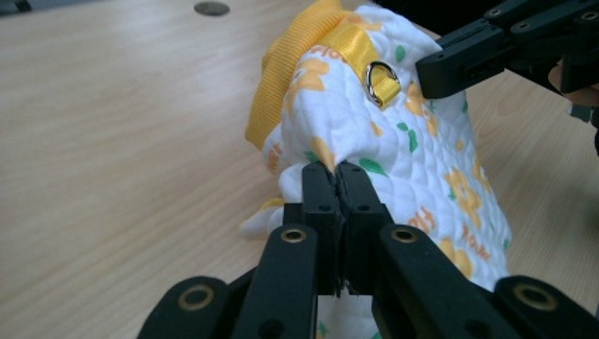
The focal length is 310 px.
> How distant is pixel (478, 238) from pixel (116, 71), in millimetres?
Roughly 347 mm.
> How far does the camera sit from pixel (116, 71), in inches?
That's 12.3 in.
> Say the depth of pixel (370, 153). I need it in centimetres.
About 11.3 cm.
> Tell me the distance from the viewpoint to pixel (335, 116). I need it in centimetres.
Roughly 10.9 cm from the viewpoint.
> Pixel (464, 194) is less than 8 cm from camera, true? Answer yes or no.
No
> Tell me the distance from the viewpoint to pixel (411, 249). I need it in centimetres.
6.4 cm or so.
